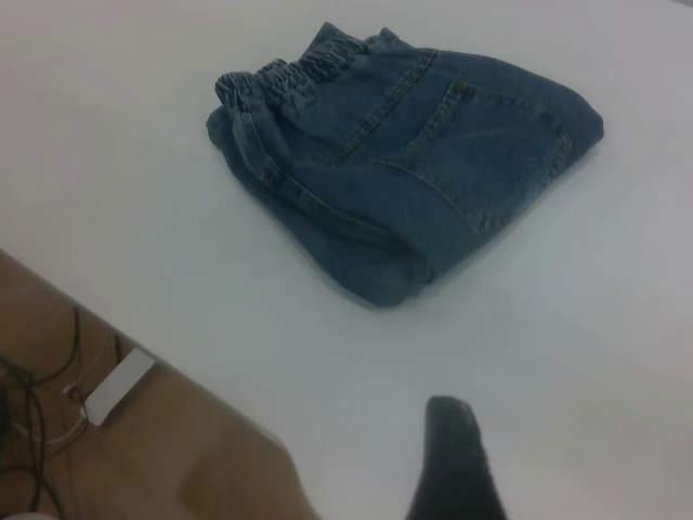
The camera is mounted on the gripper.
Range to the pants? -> ~49.7 centimeters.
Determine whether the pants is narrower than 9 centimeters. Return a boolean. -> False
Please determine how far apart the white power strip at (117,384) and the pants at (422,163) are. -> ~120.2 centimeters.
